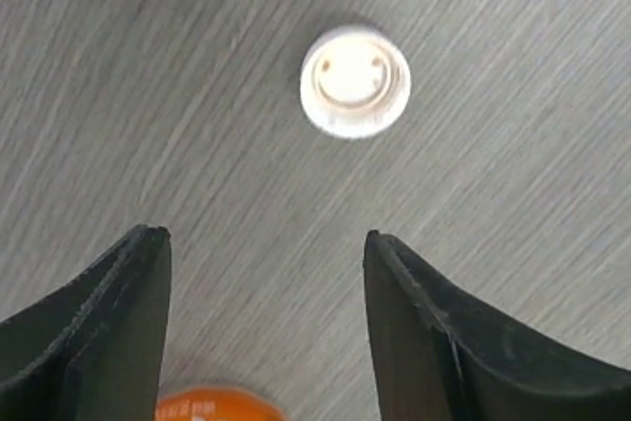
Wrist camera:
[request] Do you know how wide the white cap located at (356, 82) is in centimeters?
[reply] 3.1
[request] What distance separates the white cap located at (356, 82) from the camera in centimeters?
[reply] 20.1
